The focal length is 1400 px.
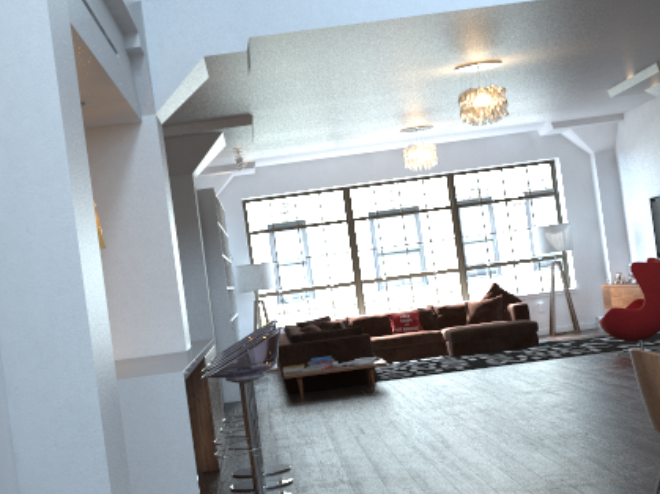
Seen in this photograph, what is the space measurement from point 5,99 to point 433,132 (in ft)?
47.8

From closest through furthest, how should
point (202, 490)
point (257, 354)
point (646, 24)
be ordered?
point (257, 354), point (202, 490), point (646, 24)

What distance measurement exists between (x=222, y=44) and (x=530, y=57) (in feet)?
13.0

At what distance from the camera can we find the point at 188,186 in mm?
14978

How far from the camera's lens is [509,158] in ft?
68.0

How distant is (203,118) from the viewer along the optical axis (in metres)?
14.0

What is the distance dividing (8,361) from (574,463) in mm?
4389

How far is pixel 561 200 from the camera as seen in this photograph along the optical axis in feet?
68.7

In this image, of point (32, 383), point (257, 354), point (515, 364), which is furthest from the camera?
point (515, 364)

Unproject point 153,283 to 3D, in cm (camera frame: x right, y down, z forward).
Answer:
(-124, 26, 975)

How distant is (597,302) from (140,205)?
40.0ft

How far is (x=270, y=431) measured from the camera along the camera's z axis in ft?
39.0

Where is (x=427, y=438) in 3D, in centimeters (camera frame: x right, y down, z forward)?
(70, 138, 1010)

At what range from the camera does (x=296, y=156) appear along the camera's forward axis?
19656 millimetres

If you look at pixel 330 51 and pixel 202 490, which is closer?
pixel 202 490

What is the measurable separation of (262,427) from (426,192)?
921cm

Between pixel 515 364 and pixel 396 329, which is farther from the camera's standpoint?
pixel 396 329

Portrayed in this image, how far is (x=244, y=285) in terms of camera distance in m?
20.0

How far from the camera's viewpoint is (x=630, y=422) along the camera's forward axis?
958 centimetres

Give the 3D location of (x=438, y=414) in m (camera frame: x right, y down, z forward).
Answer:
(0.90, 1.39, 11.59)

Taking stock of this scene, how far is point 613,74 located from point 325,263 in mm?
6908

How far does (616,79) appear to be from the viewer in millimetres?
15534

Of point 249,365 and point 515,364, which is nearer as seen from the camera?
point 249,365
